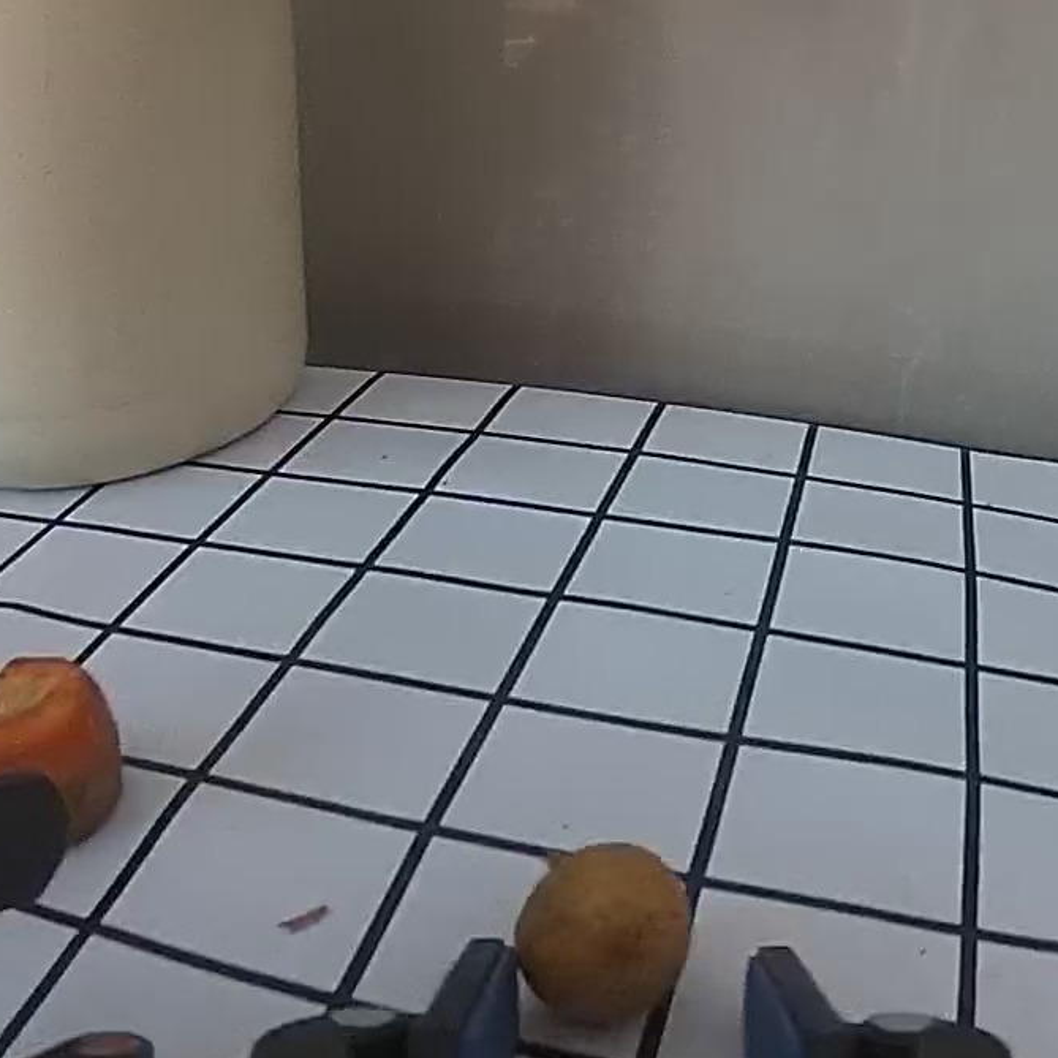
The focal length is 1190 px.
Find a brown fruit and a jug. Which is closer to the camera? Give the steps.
Brown fruit: pixel (603, 921), depth ≈ 15.5 cm
Jug: pixel (68, 0), depth ≈ 23.5 cm
Depths: 15.5 < 23.5
Closer to the camera: brown fruit
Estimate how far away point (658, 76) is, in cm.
34.2
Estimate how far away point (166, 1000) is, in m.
0.17
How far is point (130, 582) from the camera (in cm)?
27.5
